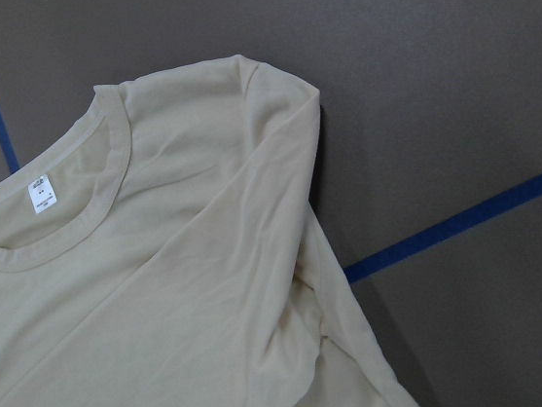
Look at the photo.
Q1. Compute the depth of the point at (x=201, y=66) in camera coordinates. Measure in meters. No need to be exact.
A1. 0.30 meters.

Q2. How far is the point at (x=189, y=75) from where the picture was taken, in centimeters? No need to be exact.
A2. 30 centimeters.

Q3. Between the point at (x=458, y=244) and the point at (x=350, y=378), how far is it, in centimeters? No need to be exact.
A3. 10 centimeters.

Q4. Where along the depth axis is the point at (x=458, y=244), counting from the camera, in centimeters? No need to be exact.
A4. 25 centimeters.

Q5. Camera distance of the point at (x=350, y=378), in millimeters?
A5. 264 millimeters.

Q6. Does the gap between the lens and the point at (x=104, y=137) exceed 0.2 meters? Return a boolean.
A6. True

